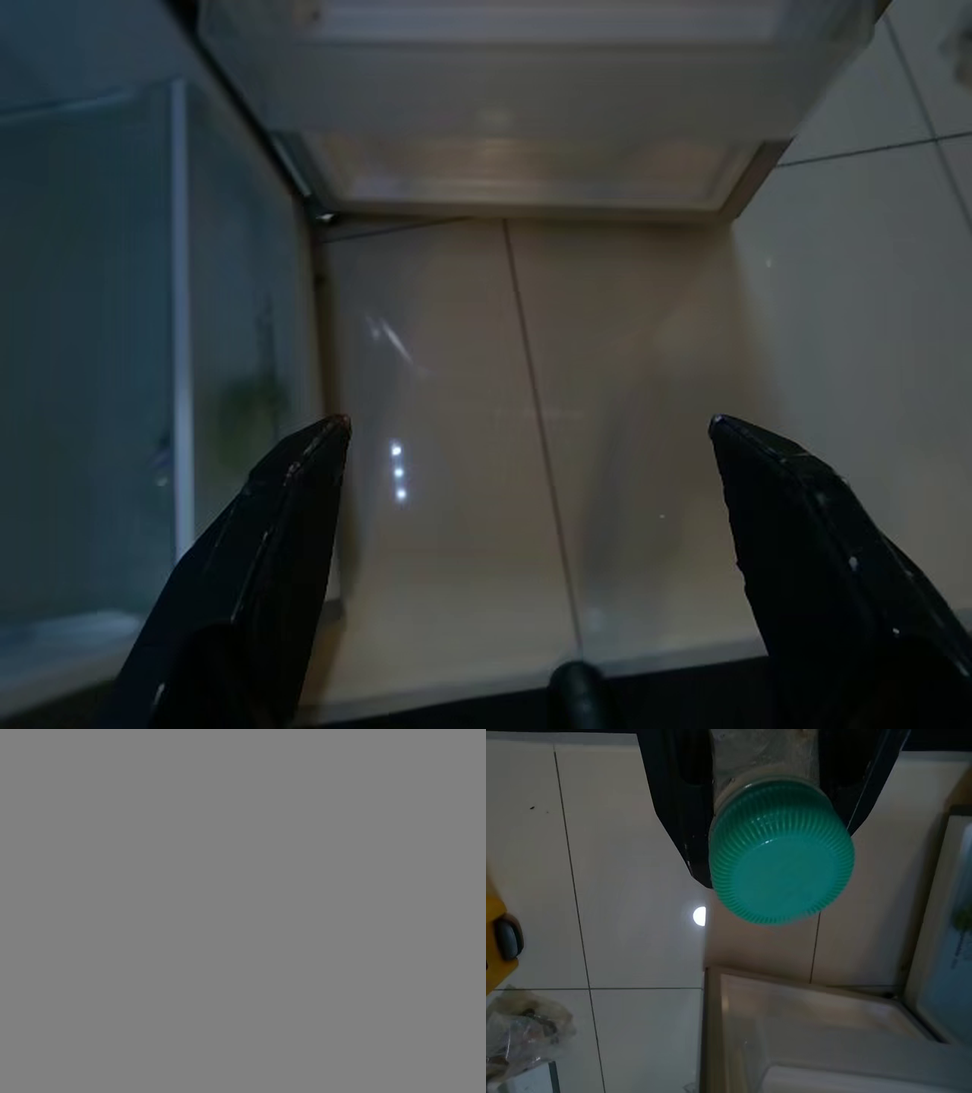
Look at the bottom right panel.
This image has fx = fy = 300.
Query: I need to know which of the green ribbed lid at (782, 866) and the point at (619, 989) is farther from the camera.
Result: point at (619, 989)
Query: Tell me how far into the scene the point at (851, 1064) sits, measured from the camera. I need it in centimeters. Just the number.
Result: 41.5
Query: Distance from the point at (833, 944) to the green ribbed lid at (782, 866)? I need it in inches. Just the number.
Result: 31.6
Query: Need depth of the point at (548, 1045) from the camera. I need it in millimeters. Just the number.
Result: 774
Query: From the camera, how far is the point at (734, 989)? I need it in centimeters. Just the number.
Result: 70.2
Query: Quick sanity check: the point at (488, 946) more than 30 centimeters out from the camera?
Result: yep
